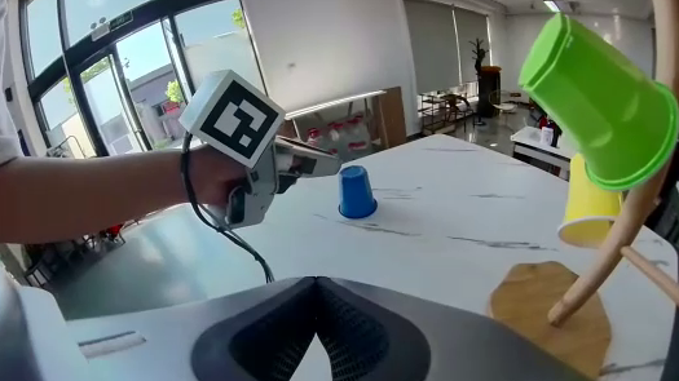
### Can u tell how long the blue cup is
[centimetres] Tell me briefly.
It measures roughly 9.4 cm.

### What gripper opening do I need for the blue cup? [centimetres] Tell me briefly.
The blue cup: about 5.6 cm.

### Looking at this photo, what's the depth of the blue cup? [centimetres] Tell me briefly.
It's roughly 32.6 cm from the lens.

